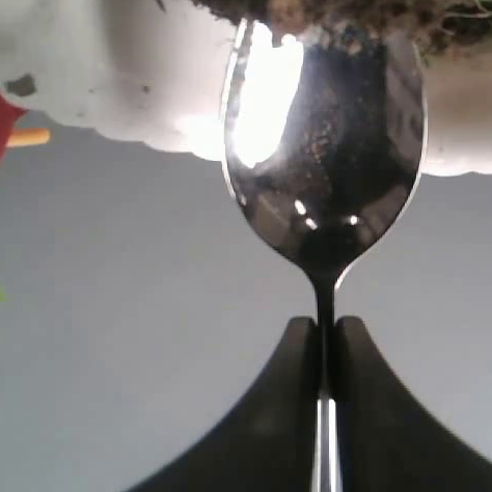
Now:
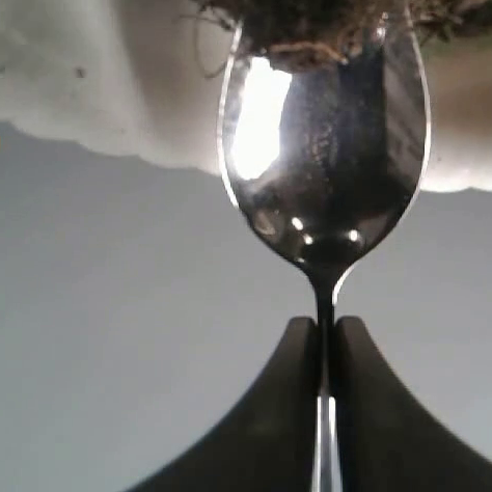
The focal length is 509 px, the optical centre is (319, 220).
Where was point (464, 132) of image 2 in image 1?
[460, 125]
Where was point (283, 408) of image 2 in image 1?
on the gripper
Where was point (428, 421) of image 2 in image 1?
on the gripper
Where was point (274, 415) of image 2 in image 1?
on the gripper
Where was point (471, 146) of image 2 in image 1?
[467, 138]
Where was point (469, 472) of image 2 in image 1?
on the gripper
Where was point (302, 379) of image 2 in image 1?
on the gripper
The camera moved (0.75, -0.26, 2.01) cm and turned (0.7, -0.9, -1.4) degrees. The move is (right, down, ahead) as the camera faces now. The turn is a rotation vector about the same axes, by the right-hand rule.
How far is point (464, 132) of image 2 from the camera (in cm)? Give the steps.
Match in image 1: (460, 125)
Lens distortion: small
With the camera's turn undone = (460, 125) rotated by (-0.7, 0.9, 1.4) degrees = (471, 135)
Disparity in x = 471 - 464 = 7 px, too small to triangulate
Depth ~ 11.8 cm
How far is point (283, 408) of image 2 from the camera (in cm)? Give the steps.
Match in image 1: it moves with the camera, so can't triangulate
Depth ~ 7.8 cm
